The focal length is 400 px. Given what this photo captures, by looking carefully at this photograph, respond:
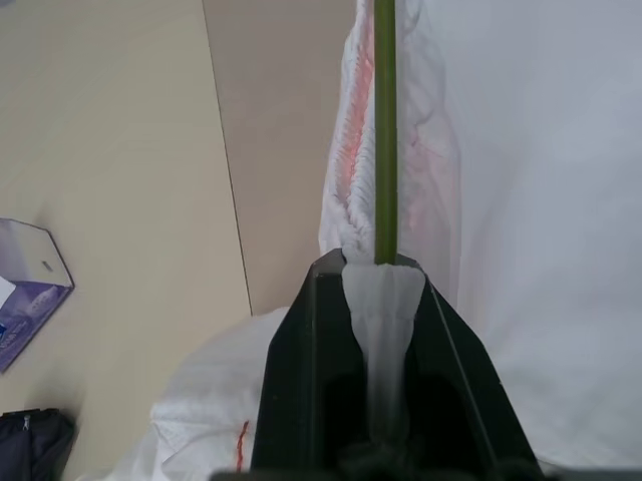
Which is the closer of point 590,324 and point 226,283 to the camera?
point 590,324

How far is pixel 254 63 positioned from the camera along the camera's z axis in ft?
1.127

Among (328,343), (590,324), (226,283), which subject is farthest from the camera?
(226,283)

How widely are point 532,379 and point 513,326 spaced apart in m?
0.026

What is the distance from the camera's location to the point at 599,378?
0.176 metres

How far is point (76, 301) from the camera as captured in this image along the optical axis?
358 mm

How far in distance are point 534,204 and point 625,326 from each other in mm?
70

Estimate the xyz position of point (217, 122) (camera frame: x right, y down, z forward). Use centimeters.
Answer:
(-8.9, -10.4, 34.2)

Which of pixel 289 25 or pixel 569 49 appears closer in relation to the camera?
pixel 569 49

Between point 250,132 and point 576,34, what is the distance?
229 millimetres

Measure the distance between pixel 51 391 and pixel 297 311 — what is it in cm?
37.3

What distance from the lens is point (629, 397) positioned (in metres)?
0.170

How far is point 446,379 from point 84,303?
374 millimetres

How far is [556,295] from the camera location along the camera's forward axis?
191mm

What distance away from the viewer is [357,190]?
0.089 meters

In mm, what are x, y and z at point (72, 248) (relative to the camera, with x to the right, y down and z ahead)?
(-240, 6, 382)

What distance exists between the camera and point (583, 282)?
0.188m

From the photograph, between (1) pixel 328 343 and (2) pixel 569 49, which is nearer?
(1) pixel 328 343

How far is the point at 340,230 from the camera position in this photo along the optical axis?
86mm

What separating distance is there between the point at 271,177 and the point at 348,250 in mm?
230

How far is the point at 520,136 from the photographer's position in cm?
21.5

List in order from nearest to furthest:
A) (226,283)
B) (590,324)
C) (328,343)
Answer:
(328,343) < (590,324) < (226,283)

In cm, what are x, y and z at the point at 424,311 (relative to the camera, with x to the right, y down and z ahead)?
(1.8, 1.2, 6.6)
